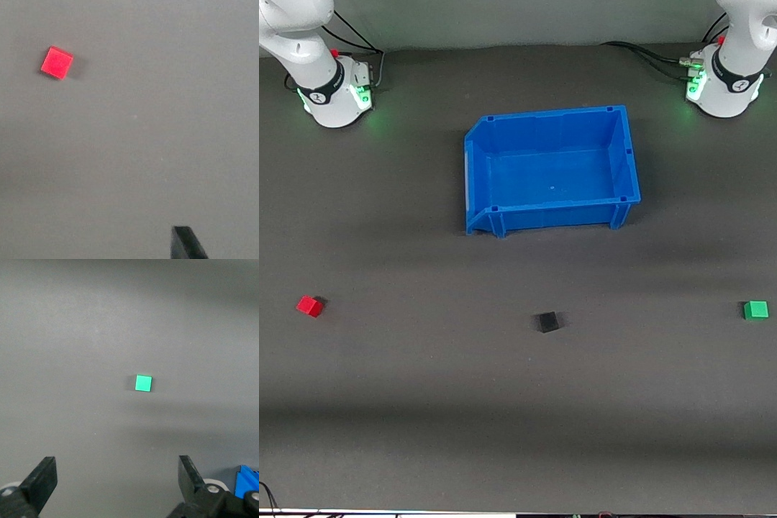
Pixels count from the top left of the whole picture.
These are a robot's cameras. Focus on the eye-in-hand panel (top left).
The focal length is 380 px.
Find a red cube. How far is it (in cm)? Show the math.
Location: (56, 63)
Opposite edges: (43, 57), (69, 69)
Span in pixels = sqrt((69 - 43)^2 + (69 - 57)^2) = 29 px
Physical span: about 4.1 cm
Depth = focal length * physical span / span in pixels = 380 * 4.1 / 29 = 53.7 cm
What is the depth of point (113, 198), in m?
0.633
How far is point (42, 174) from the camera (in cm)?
62.0
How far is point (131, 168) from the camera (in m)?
0.621
